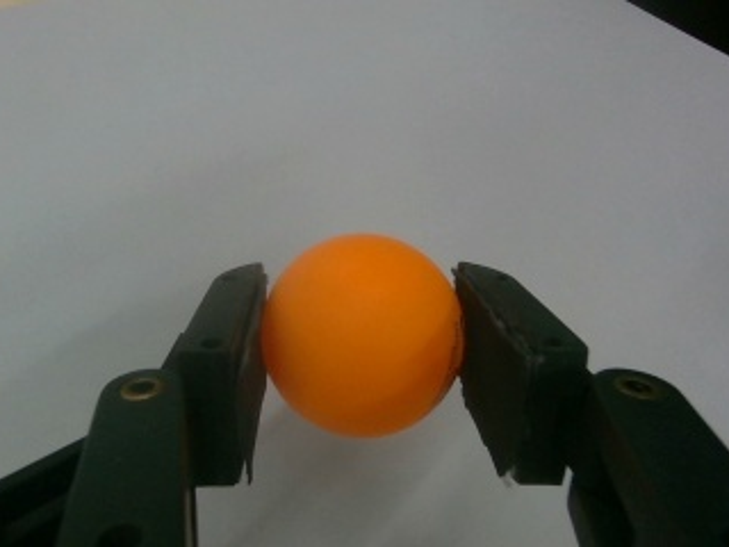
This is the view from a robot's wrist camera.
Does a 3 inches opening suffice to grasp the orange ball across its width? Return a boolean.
true

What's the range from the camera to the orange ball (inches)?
2.8 inches

